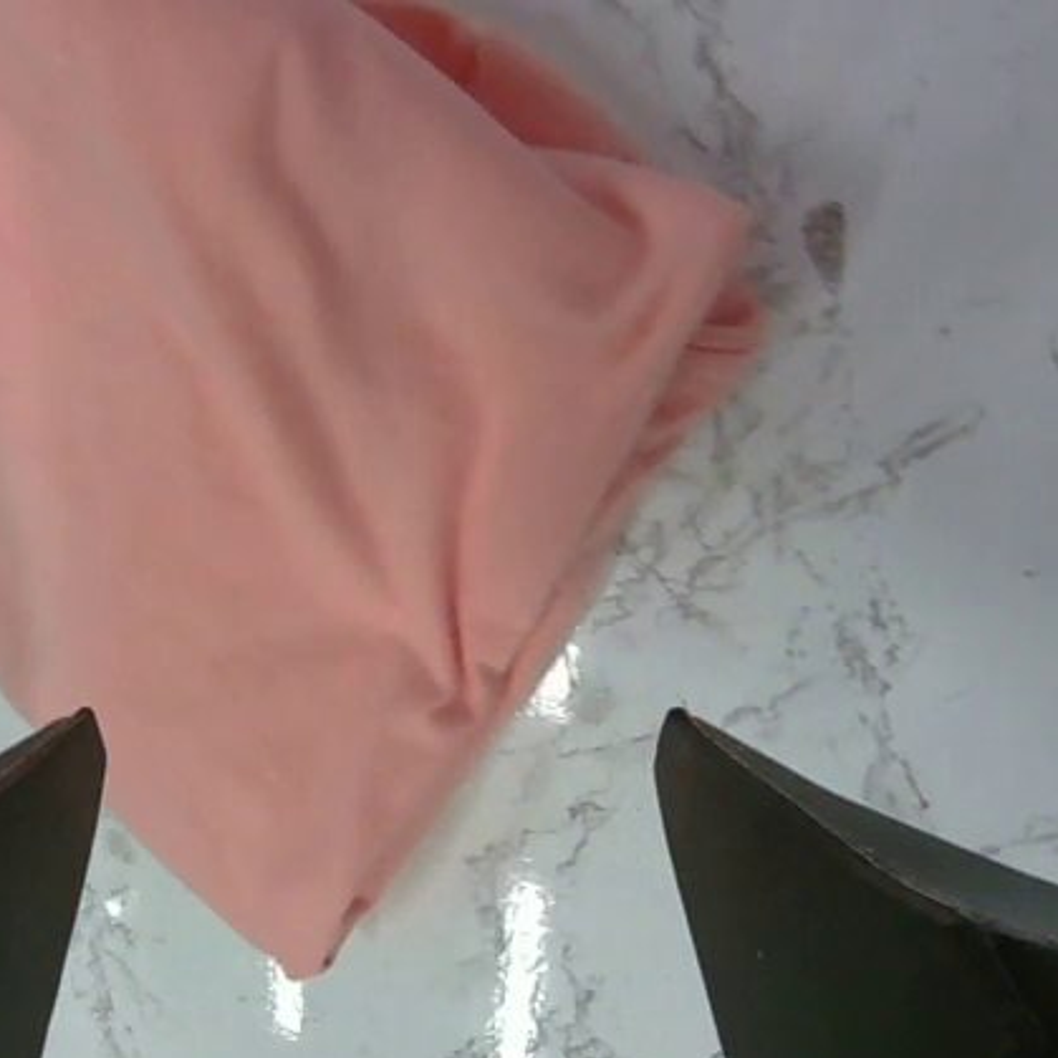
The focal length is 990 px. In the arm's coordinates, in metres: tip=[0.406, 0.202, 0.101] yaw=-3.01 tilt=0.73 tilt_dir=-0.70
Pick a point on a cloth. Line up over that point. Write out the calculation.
Cloth: pixel (289, 334)
Spot straight below the gripper: (556, 604)
Offset right in the image: about -0.055 m
Offset up in the image: about 0.054 m
Image right, in the arm's axes = (cos(yaw), sin(yaw)) = (cos(-3.01), sin(-3.01)) = (-0.991, -0.131)
Image up, in the arm's axes = (-sin(yaw), cos(yaw)) = (0.131, -0.991)
Move = offset right * image right + offset up * image up = -0.055 * (-0.991, -0.131) + 0.054 * (0.131, -0.991) = (0.062, -0.046) m
Goal = tip + move = (0.406, 0.202) + (0.062, -0.046) = (0.468, 0.156) m
Distance to move = sqrt(0.062^2 + (-0.046)^2) = 0.077 m
Already lined up (within 0.02 m)? 0.077 >= 0.02, so no
